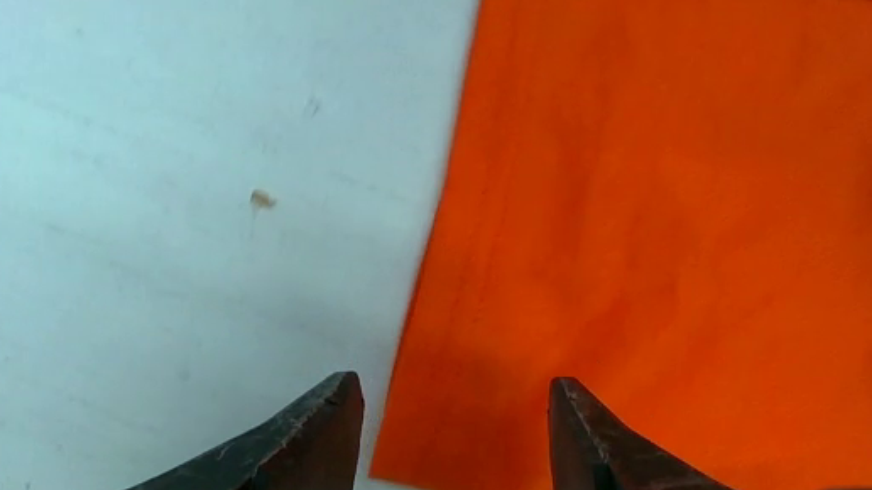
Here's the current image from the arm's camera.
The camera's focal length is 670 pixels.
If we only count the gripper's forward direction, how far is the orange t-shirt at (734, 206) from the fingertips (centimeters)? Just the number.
6.0
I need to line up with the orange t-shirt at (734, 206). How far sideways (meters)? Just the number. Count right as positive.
0.078
